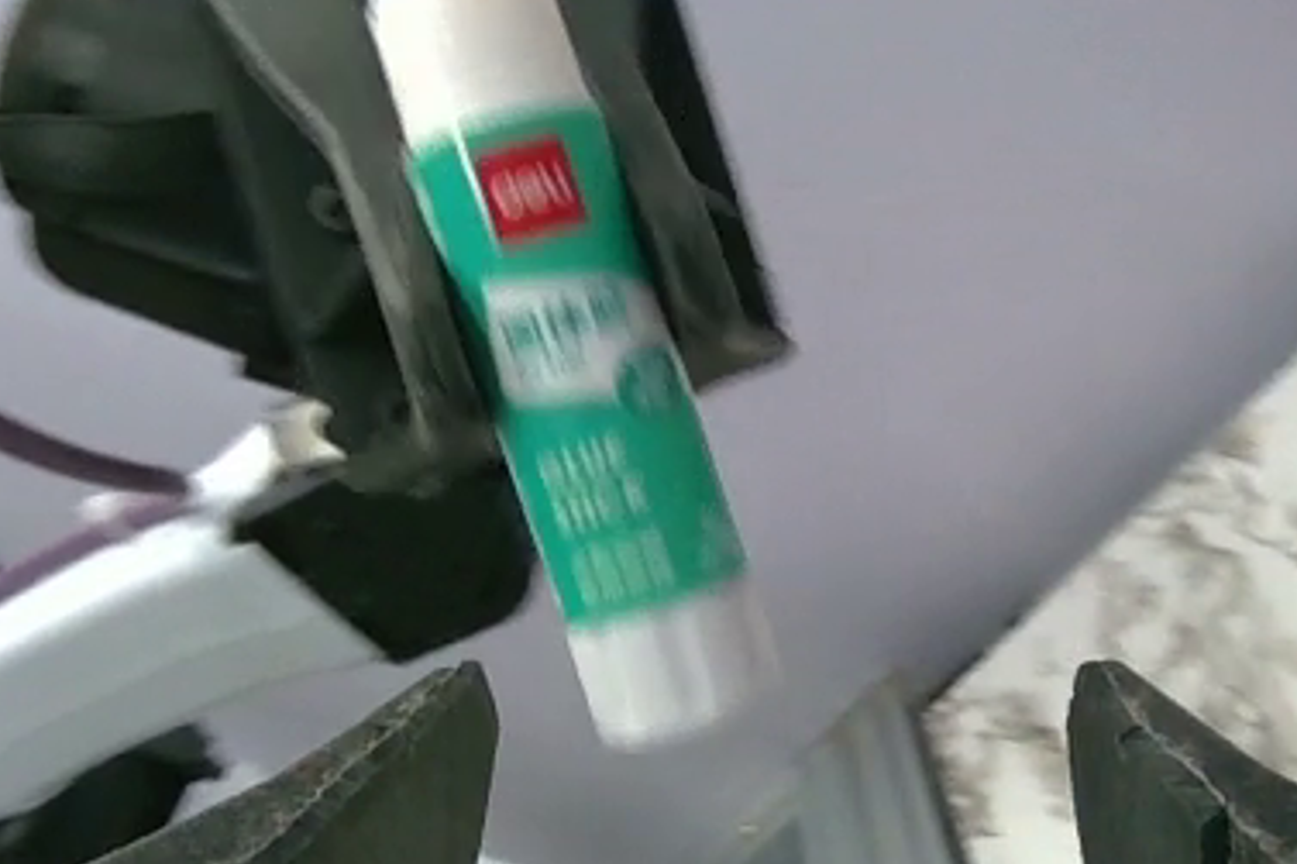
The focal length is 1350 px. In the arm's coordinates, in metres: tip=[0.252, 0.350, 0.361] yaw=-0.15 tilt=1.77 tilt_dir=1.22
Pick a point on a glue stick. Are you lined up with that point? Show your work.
Glue stick: pixel (510, 146)
Spot straight below the gripper: (776, 692)
Error right in the image ≈ 0.026 m (as if seen from straight overhead; perspective puts the point's pixel left of the landing spot)
Error up in the image ≈ 0.006 m
Image right, in the arm's axes = (cos(yaw), sin(yaw)) = (cos(-0.15), sin(-0.15)) = (0.989, -0.149)
Image up, in the arm's axes = (-sin(yaw), cos(yaw)) = (0.149, 0.989)
Move = error right × image right + error up × image up = 0.026 × (0.989, -0.149) + 0.006 × (0.149, 0.989) = (0.027, 0.002) m
Goal = tip + move = (0.252, 0.350) + (0.027, 0.002) = (0.279, 0.352) m
Distance to move = √(0.027² + 0.002²) = 0.027 m
Lined up (within 0.02 m)? 0.027 ≥ 0.02, so no
